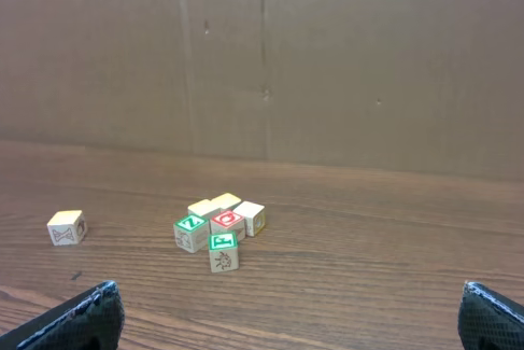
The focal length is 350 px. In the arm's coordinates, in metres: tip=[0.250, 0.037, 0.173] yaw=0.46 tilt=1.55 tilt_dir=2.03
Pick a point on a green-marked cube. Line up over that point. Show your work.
Green-marked cube: at (192, 227)
Going straight down, the gripper lands: below the picture
Error right in the picture: about -0.113 m
Error up in the picture: about 0.265 m
Picture right, in the arm's axes = (cos(yaw), sin(yaw)) = (cos(0.46), sin(0.46)) = (0.896, 0.444)
Picture up, in the arm's axes = (-sin(yaw), cos(yaw)) = (-0.444, 0.896)
Move = error right * picture right + error up * picture up = -0.113 * (0.896, 0.444) + 0.265 * (-0.444, 0.896) = (-0.219, 0.187) m
New position = tip + move = (0.250, 0.037) + (-0.219, 0.187) = (0.031, 0.224) m
Length of the move = sqrt((-0.219)^2 + 0.187^2) = 0.288 m
Lined up to begin with (within 0.02 m)? 0.288 >= 0.02, so no
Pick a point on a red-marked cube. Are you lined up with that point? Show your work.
Red-marked cube: at (228, 222)
Going straight down, the gripper lands: below the picture
Error right in the picture: about -0.073 m
Error up in the picture: about 0.277 m
Picture right, in the arm's axes = (cos(yaw), sin(yaw)) = (cos(0.46), sin(0.46)) = (0.896, 0.444)
Picture up, in the arm's axes = (-sin(yaw), cos(yaw)) = (-0.444, 0.896)
Move = error right * picture right + error up * picture up = -0.073 * (0.896, 0.444) + 0.277 * (-0.444, 0.896) = (-0.188, 0.216) m
New position = tip + move = (0.250, 0.037) + (-0.188, 0.216) = (0.062, 0.253) m
Length of the move = sqrt((-0.188)^2 + 0.216^2) = 0.286 m
Lined up (within 0.02 m)? 0.286 >= 0.02, so no
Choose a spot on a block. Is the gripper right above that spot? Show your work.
Block: at (68, 228)
Going straight down, the gripper lands: below the picture
Error right in the picture: about -0.266 m
Error up in the picture: about 0.271 m
Picture right, in the arm's axes = (cos(yaw), sin(yaw)) = (cos(0.46), sin(0.46)) = (0.896, 0.444)
Picture up, in the arm's axes = (-sin(yaw), cos(yaw)) = (-0.444, 0.896)
Move = error right * picture right + error up * picture up = -0.266 * (0.896, 0.444) + 0.271 * (-0.444, 0.896) = (-0.359, 0.125) m
New position = tip + move = (0.250, 0.037) + (-0.359, 0.125) = (-0.109, 0.162) m
Length of the move = sqrt((-0.359)^2 + 0.125^2) = 0.380 m
Lined up (within 0.02 m)? 0.380 >= 0.02, so no
